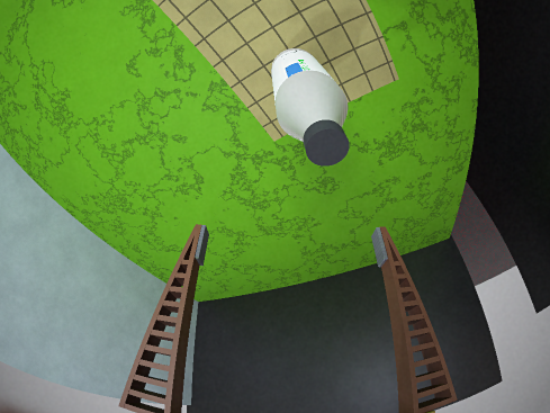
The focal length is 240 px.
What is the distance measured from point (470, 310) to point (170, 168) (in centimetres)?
80.7

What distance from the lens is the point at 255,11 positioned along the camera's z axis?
227mm

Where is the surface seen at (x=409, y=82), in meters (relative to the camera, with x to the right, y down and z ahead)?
(0.204, -0.187, 0.294)

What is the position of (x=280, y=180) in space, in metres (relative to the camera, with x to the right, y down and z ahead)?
(0.010, -0.047, 0.434)

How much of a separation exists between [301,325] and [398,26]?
74.3 cm

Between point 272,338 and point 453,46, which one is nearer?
point 453,46

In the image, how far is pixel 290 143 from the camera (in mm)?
376

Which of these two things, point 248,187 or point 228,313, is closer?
point 248,187

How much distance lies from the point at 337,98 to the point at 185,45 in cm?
22.1

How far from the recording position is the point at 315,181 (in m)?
0.439

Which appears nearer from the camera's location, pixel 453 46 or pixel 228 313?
pixel 453 46

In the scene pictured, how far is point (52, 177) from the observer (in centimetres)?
37.8

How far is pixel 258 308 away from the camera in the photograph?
2.482 ft

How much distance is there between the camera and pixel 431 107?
321mm

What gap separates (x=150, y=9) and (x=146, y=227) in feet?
1.502

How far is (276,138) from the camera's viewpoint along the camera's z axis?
1.210 feet

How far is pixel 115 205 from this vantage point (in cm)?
45.7
